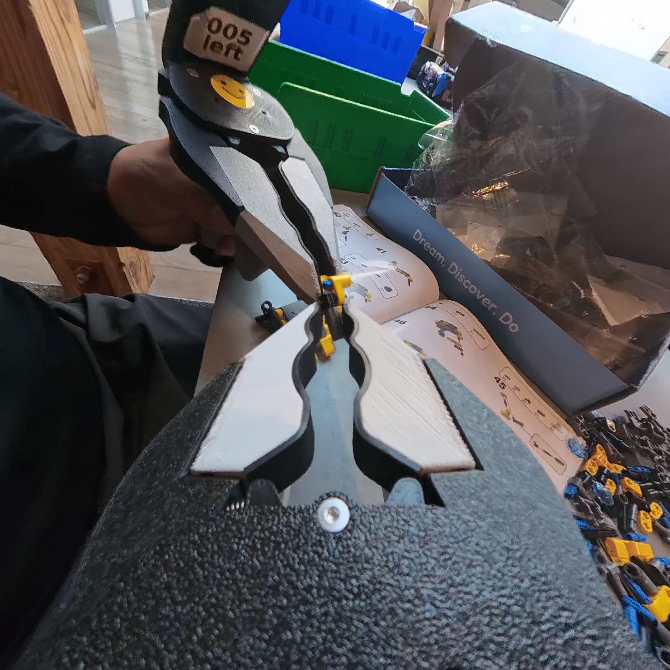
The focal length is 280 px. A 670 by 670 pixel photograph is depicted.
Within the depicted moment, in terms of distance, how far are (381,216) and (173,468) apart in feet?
1.158

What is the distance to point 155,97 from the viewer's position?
2086 millimetres

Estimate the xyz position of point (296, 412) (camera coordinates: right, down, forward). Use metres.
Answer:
(-0.011, 0.021, 0.077)

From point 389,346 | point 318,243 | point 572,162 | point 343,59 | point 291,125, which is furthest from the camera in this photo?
point 343,59

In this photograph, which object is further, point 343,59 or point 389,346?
point 343,59

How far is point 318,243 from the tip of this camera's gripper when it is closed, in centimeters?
4.2

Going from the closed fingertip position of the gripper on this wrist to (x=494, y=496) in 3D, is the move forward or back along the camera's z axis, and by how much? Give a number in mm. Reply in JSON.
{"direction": "back", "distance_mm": 94}

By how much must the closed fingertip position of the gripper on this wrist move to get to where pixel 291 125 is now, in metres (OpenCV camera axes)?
(-0.029, -0.125, 0.035)

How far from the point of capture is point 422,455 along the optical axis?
0.066m

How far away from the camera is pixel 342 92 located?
0.472 metres

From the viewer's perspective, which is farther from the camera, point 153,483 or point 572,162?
point 572,162

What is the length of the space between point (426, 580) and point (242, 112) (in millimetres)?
219

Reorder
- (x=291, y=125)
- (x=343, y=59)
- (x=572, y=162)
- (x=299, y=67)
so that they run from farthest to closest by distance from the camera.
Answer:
(x=343, y=59)
(x=299, y=67)
(x=572, y=162)
(x=291, y=125)

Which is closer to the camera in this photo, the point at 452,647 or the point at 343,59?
the point at 452,647

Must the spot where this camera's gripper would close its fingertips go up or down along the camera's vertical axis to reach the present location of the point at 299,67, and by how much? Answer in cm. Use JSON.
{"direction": "up", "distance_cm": 39.7}

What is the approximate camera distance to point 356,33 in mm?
546

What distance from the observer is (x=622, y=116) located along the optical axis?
0.754ft

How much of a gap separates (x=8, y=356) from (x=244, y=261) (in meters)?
0.143

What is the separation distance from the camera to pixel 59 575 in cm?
17.4

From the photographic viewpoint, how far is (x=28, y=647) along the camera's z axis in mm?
152

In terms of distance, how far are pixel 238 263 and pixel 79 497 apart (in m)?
0.190

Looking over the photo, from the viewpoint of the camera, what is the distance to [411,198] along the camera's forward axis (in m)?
0.325

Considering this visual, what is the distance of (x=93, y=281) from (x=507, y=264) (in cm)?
104.5

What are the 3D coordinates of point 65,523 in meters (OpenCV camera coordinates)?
(-0.170, 0.119, 0.177)

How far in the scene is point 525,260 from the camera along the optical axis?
276 millimetres

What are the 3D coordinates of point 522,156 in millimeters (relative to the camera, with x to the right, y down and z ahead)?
(185, -176, 277)

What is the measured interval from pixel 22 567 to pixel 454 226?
43.5 centimetres
